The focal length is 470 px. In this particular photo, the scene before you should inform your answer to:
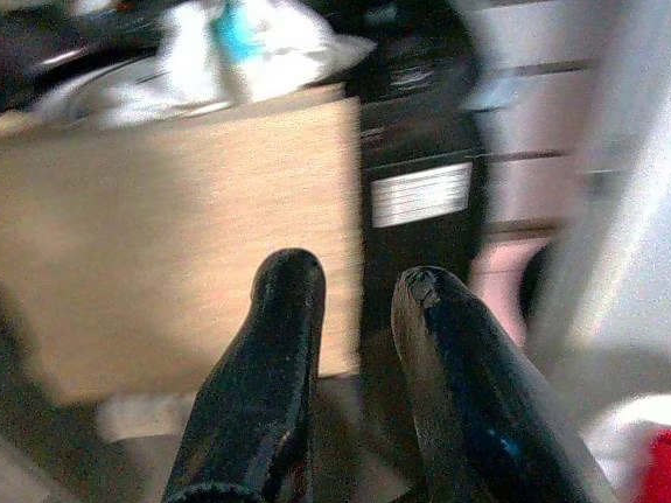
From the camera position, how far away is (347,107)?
0.981 feet

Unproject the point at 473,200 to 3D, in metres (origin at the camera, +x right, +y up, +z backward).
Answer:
(0.097, 0.036, -0.336)

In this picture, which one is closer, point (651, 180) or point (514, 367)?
point (514, 367)

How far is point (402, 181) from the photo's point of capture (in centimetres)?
32.2

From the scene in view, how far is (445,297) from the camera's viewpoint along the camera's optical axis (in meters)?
0.082

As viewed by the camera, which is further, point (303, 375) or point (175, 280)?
point (175, 280)

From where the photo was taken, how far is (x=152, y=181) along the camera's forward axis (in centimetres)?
31.6

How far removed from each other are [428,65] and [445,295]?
0.821ft

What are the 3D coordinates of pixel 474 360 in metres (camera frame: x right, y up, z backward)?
(0.019, -0.015, -0.066)

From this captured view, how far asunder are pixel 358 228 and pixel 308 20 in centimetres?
14.0

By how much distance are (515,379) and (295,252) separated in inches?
2.00

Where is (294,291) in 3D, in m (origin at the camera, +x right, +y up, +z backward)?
(-0.007, -0.007, -0.081)

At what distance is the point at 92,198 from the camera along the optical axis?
1.058ft

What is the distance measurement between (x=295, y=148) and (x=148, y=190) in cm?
10.6

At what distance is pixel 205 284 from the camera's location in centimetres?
35.7

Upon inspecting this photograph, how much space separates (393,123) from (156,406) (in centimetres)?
32.9

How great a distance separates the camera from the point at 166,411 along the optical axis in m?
0.437

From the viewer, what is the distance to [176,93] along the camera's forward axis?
29.7cm

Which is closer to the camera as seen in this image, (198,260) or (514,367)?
(514,367)

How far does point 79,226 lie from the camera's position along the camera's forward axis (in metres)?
0.333

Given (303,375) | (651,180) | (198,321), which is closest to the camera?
(303,375)

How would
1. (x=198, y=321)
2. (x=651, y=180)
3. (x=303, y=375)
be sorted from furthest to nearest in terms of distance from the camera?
(x=198, y=321)
(x=651, y=180)
(x=303, y=375)

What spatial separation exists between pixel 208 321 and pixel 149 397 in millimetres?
113
